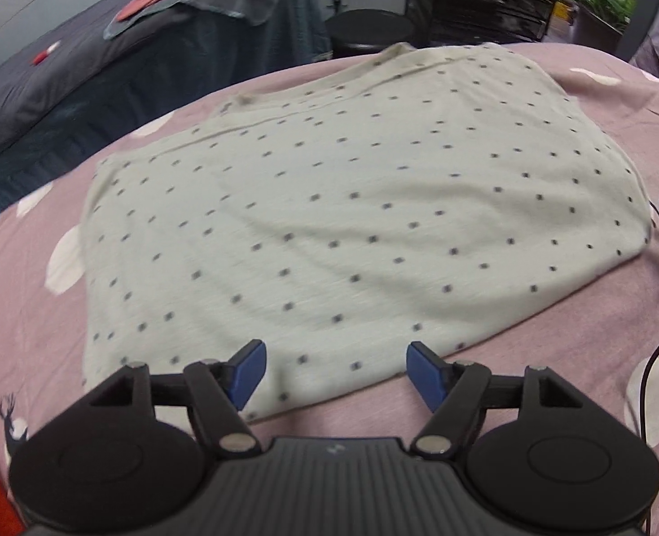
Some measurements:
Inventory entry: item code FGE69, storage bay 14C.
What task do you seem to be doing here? I seem to be handling a piece of fabric laid out on the bed, perhaps to fold or straighten it.
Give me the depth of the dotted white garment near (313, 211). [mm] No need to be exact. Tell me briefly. The distance between the lens and the dotted white garment near (313, 211) is 219 millimeters.
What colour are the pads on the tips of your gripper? The pads on my gripper's tips are blue.
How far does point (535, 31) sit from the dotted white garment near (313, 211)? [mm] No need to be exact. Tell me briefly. distance from the dotted white garment near (313, 211) to point (535, 31) is roughly 871 millimeters
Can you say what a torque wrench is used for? A torque wrench is used to tighten a bolt or nut to a specific torque.
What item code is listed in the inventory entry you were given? The item code listed is FGE69.
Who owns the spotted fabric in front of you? I can't tell from a photo.
